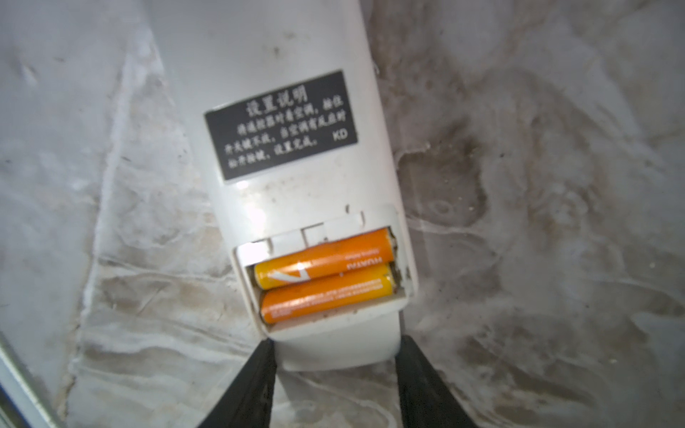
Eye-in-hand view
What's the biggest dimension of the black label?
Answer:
Maybe 3.7 cm.
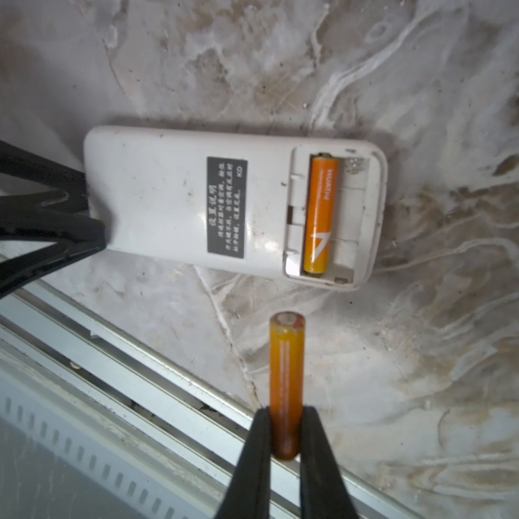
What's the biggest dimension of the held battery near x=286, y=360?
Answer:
Maybe 4.1 cm.
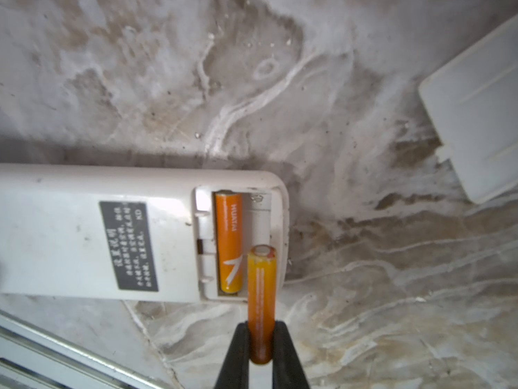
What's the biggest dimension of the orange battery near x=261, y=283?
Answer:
Maybe 4.2 cm.
